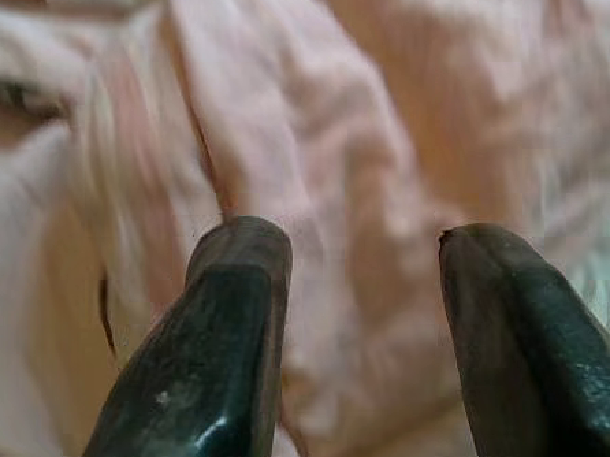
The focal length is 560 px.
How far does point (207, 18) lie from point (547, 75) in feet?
0.339

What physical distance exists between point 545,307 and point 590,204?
0.103m

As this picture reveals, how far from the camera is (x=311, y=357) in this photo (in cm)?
15.9

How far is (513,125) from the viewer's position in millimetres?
146

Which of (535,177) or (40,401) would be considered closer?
(535,177)

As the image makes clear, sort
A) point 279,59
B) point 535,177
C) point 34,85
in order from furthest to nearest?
point 34,85 > point 279,59 > point 535,177

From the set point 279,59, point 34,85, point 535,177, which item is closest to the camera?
point 535,177

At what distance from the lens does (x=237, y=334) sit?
6.3cm

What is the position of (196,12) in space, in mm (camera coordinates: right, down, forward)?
(-34, -67, 171)

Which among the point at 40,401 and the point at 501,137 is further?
the point at 40,401

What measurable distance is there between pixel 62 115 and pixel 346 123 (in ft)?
0.334

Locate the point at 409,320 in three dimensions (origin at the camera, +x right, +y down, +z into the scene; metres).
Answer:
(0.029, 0.026, 0.151)

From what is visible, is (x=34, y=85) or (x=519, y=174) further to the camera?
(x=34, y=85)

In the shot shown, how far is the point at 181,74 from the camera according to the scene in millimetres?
163

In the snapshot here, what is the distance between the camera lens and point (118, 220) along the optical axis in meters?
0.160

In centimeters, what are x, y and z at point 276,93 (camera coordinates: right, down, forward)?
(-0.9, -4.0, 16.2)

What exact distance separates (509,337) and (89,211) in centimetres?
13.5

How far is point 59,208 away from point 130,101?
4.6 cm

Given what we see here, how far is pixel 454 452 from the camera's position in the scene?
164mm

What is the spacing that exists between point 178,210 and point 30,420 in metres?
0.088

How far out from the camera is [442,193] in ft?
0.500

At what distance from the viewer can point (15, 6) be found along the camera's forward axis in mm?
208

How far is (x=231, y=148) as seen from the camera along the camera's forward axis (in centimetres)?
15.6
